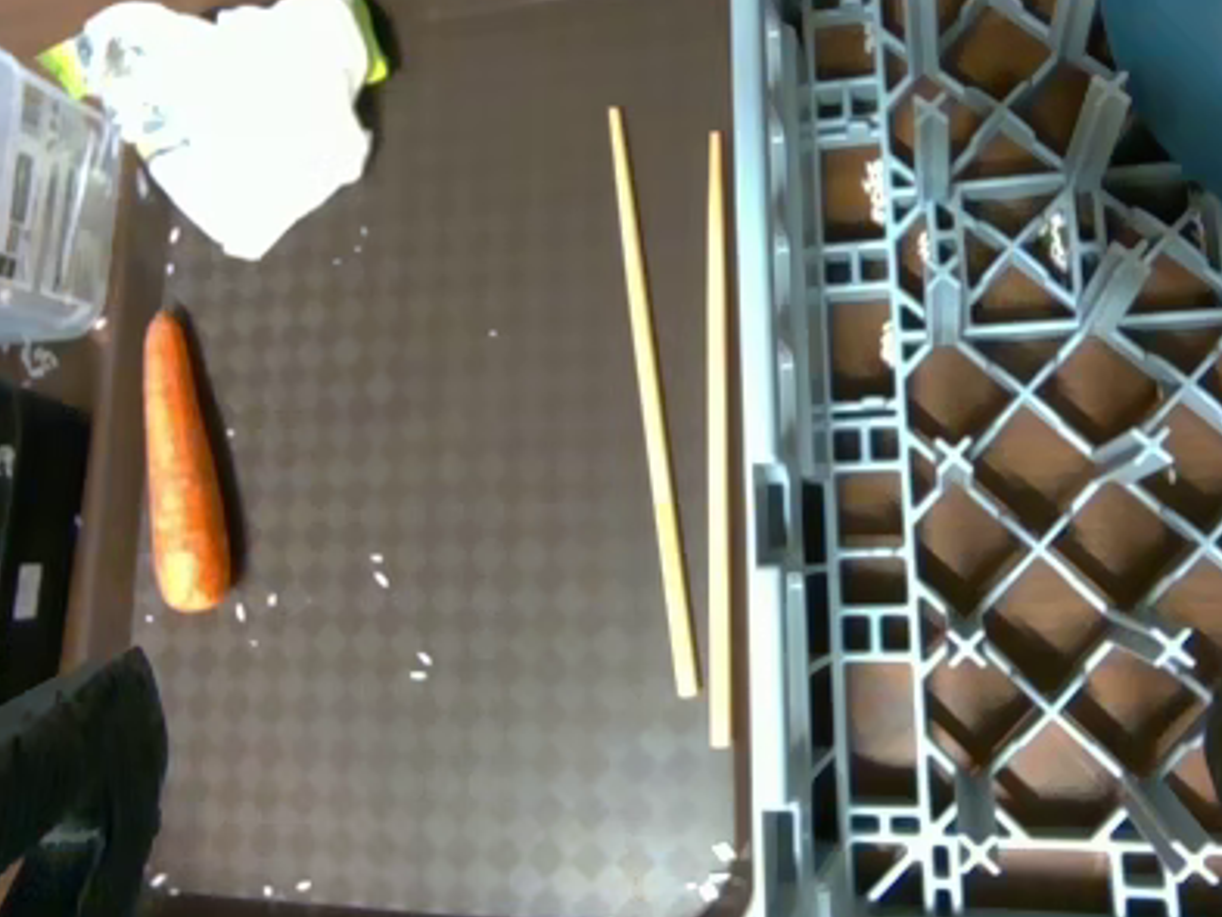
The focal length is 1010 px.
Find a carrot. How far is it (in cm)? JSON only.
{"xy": [188, 508], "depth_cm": 42.1}
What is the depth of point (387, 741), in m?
0.403
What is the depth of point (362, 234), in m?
0.449
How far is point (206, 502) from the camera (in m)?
0.426
